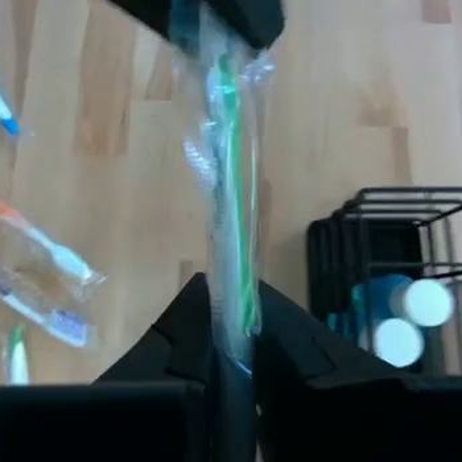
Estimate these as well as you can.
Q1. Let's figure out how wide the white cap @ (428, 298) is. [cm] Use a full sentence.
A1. The width across the white cap @ (428, 298) works out to 2.5 cm.

